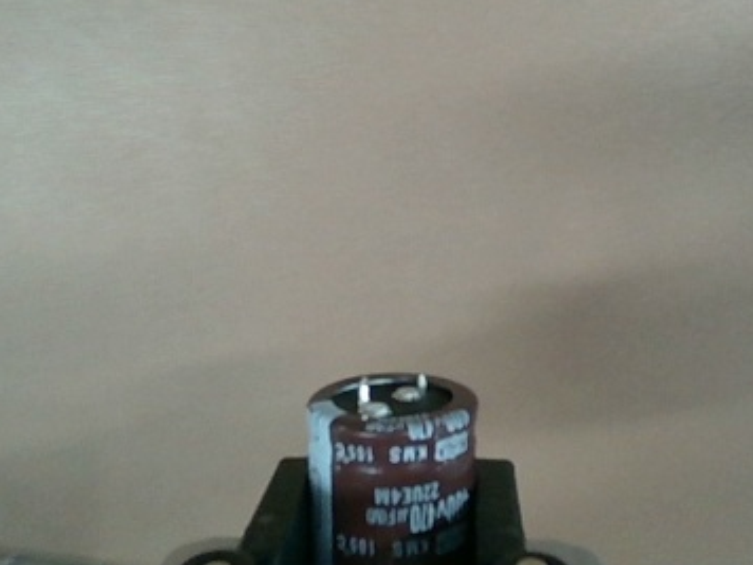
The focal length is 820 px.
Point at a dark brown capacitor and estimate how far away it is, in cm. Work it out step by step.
Location: (392, 521)
Opposite edges: (314, 529), (472, 529)
Apparent size = 472 - 314 = 158 px
Physical size ≈ 2.7 cm
Depth = focal length * physical size / apparent size = 820 * 2.7 / 158 = 14.0 cm
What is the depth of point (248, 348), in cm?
25.8
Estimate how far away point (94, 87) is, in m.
0.245
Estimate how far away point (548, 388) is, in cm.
26.0
